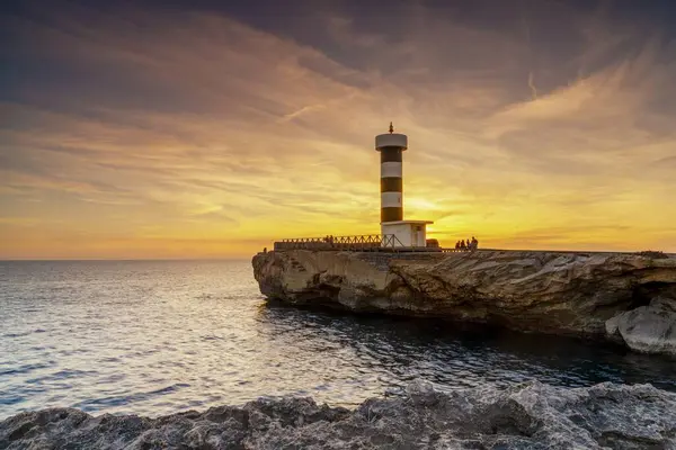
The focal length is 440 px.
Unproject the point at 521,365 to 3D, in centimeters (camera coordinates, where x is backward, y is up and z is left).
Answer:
(-2109, -672, -878)

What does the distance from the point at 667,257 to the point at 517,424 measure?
22.5 metres

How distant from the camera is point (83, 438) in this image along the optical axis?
21.6 feet

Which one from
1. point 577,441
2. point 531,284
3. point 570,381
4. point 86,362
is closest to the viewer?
point 577,441

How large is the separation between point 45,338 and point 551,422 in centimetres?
3307

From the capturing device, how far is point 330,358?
23.1 meters

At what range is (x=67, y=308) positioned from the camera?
45.8 metres

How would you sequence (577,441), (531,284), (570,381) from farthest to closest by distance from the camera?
(531,284), (570,381), (577,441)

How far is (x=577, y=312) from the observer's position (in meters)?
27.2

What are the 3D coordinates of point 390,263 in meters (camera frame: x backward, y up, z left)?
(-35.69, -3.15, -4.25)

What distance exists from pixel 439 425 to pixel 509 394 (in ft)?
5.88

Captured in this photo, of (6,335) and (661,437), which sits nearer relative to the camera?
(661,437)

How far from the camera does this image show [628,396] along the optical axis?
773cm

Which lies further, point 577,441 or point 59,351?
point 59,351

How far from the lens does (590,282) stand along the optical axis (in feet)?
84.8

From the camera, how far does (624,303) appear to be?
26.5 m

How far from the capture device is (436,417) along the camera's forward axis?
7004 mm

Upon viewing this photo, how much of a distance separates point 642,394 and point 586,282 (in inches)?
798

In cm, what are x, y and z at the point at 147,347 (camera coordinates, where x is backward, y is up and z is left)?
(-2688, -747, 1166)

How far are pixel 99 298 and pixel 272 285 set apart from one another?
25485 mm

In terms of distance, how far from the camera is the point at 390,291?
36562 millimetres

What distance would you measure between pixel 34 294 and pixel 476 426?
73.1m

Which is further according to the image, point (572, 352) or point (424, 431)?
point (572, 352)
